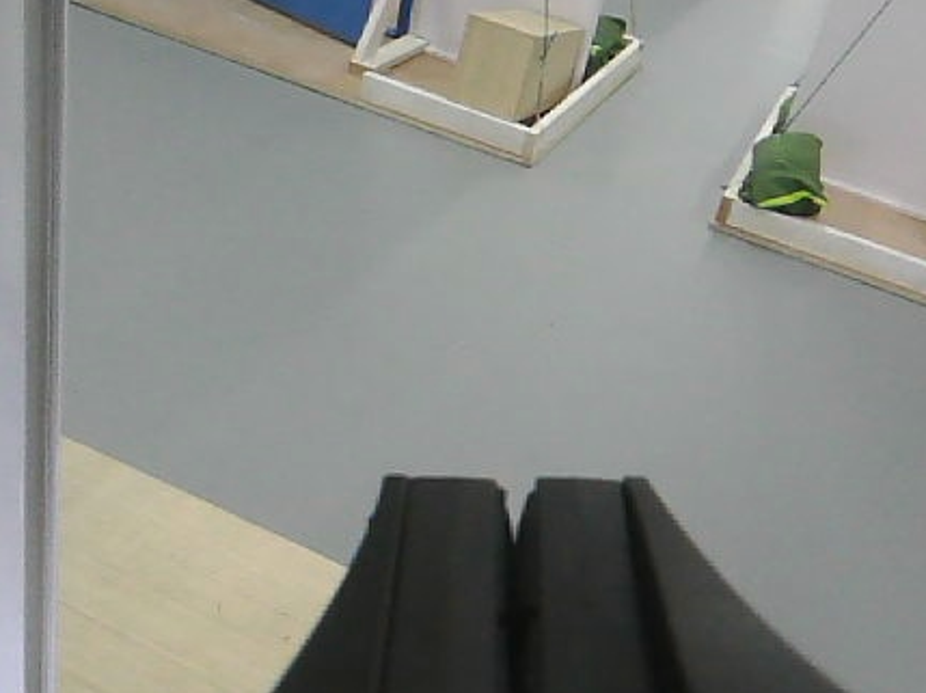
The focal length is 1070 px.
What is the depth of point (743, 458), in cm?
196.4
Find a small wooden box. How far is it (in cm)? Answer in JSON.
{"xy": [499, 59], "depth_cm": 290.3}
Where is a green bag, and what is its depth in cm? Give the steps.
Pixel: (782, 182)
Edge pixels: (750, 173), (819, 173)
Apparent span = 819 − 750 = 69 px
True span ≈ 18.3 cm
Depth = focal length × true span / apparent span = 1070 × 18.3 / 69 = 283.8 cm
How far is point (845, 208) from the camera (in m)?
3.093
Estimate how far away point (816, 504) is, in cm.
189.9
